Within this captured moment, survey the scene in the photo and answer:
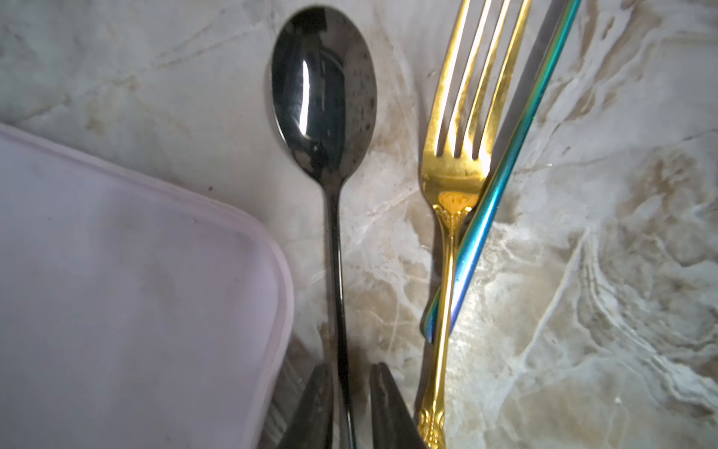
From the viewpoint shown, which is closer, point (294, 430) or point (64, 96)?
point (294, 430)

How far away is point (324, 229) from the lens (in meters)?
0.10

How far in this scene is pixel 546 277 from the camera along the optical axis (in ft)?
0.33

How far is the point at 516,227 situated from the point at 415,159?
0.05 meters

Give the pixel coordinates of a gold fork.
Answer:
(462, 158)

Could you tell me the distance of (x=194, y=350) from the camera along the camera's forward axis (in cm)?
9.8

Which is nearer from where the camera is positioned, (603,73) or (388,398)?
(388,398)

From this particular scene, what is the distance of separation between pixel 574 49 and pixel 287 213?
0.427ft

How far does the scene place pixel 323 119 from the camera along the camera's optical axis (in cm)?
8.7

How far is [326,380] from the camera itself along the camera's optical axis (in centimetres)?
8.5

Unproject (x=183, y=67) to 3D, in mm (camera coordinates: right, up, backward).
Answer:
(-69, 61, -101)

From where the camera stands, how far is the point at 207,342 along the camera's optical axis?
98mm

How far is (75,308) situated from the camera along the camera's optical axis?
0.10 m

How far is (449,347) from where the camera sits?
100mm

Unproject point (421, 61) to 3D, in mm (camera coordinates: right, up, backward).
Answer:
(26, 63, -100)

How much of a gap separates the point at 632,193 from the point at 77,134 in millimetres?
223

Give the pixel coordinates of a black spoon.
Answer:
(324,85)

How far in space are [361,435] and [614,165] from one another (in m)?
0.14
